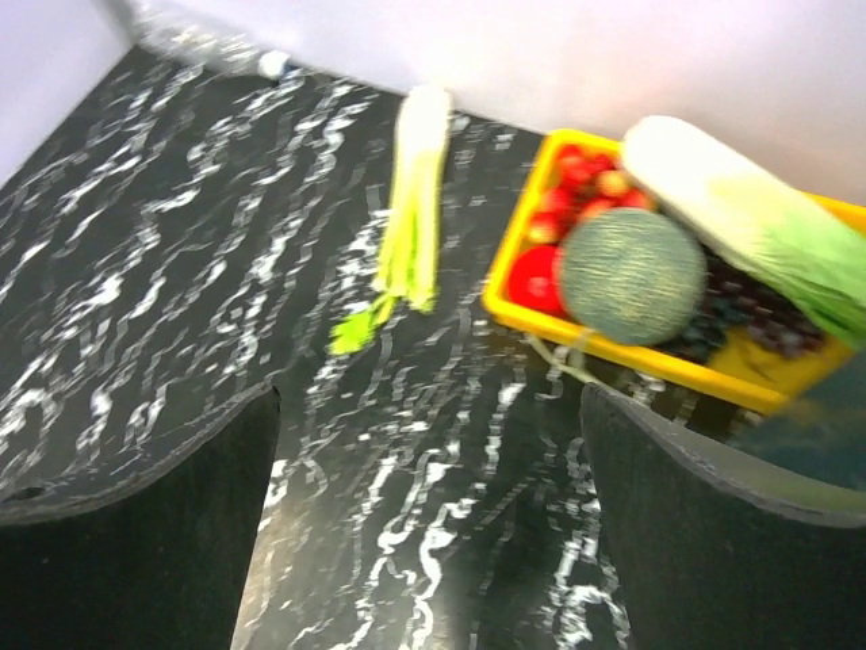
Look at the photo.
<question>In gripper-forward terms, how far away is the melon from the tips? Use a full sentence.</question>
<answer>The along-axis distance from the fingertips to the melon works out to 21.9cm.</answer>
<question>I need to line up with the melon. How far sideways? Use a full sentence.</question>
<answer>Relative to the jaws, the side-to-side position of the melon is 15.2cm to the right.</answer>
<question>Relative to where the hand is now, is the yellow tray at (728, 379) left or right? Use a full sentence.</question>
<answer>To reach the yellow tray, the hand has to go right.</answer>
